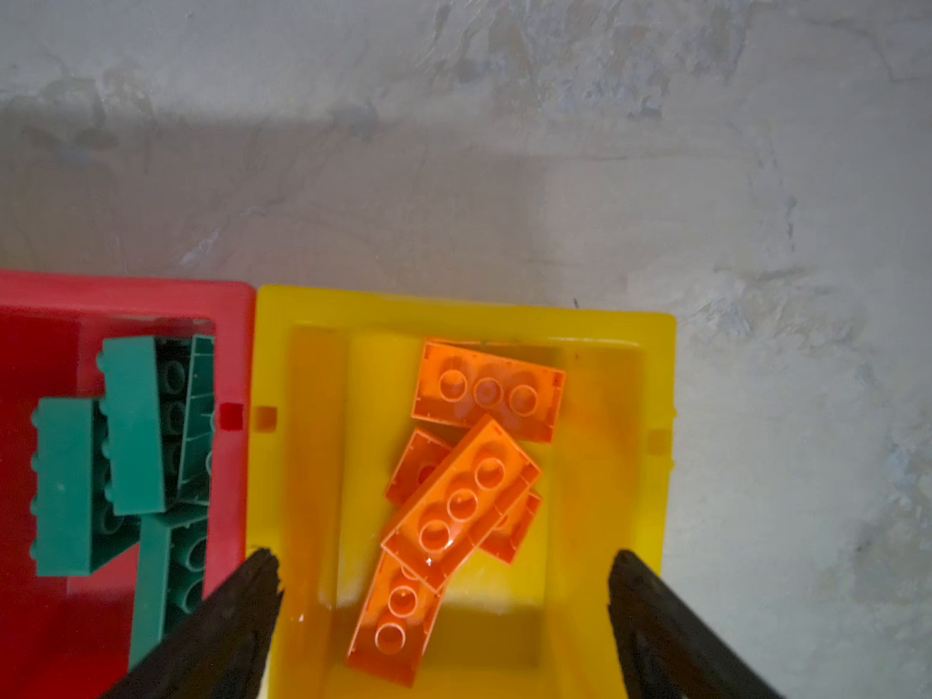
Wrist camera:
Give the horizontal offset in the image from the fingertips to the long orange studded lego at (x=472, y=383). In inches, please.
right by 0.6in
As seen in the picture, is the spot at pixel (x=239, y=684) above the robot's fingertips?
no
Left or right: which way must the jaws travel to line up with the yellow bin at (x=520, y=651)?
right
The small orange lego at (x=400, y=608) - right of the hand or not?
no
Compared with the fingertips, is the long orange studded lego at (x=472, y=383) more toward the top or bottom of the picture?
top
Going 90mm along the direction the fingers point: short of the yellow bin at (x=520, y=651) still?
no
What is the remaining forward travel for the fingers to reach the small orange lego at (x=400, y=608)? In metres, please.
0.050m
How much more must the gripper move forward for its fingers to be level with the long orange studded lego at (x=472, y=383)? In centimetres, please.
9.1cm
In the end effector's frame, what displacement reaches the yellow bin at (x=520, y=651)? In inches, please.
right by 1.5in, down by 4.6in and forward by 2.0in
